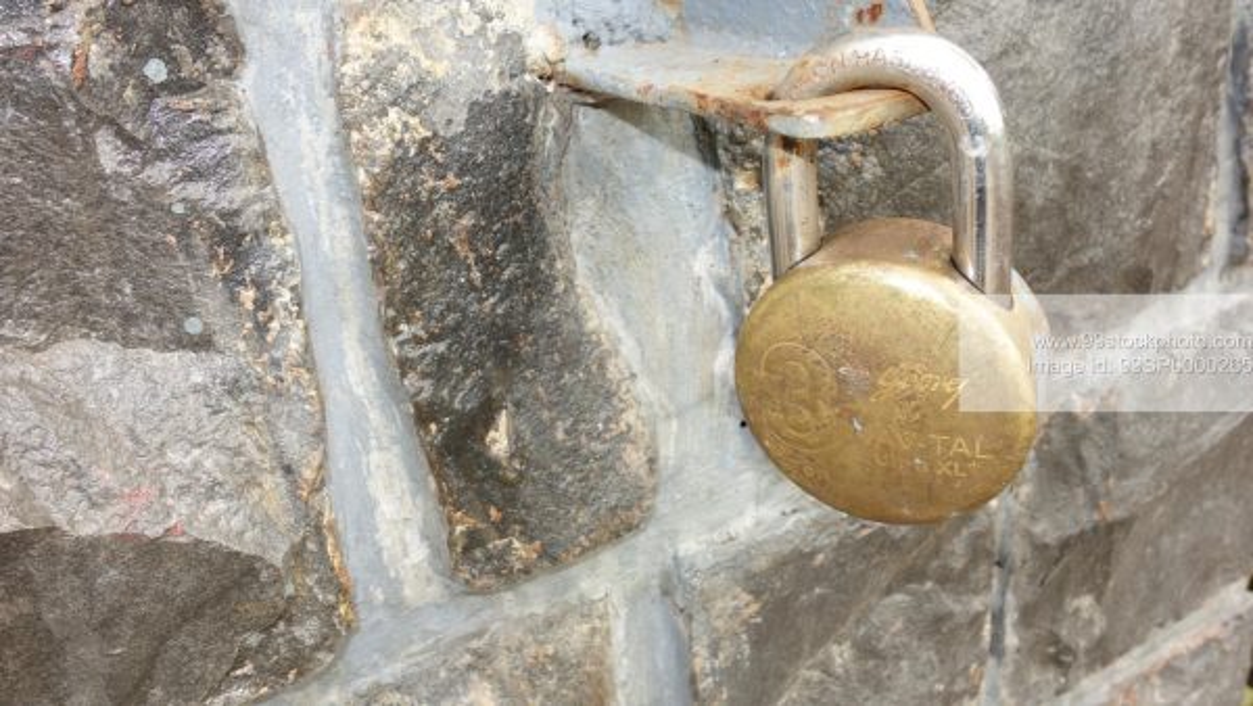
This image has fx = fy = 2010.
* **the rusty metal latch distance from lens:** 44 centimetres.
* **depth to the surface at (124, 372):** 43 centimetres.
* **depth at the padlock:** 45 centimetres.
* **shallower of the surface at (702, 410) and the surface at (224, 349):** The surface at (224, 349).
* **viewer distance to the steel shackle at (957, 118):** 42 centimetres.
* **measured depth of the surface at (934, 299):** 45 centimetres.
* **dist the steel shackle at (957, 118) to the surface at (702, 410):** 14 centimetres.
